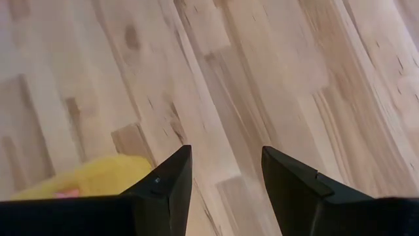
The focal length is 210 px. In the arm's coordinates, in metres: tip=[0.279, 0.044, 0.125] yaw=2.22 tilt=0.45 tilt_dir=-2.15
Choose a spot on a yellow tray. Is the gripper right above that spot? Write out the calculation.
Yellow tray: at (85, 177)
Where the gripper would land: (241, 142)
Offset right in the image ≈ -0.192 m
Offset up in the image ≈ -0.045 m
Image right, in the arm's axes = (cos(yaw), sin(yaw)) = (cos(2.22), sin(2.22)) = (-0.605, 0.797)
Image up, in the arm's axes = (-sin(yaw), cos(yaw)) = (-0.797, -0.605)
Move = offset right × image right + offset up × image up = -0.192 × (-0.605, 0.797) + (-0.045) × (-0.797, -0.605) = (0.152, -0.126) m
Target = tip + move = (0.279, 0.044) + (0.152, -0.126) = (0.431, -0.082) m
Distance to move = √(0.152² + (-0.126)²) = 0.197 m
Lined up (within 0.02 m)? 0.197 ≥ 0.02, so no
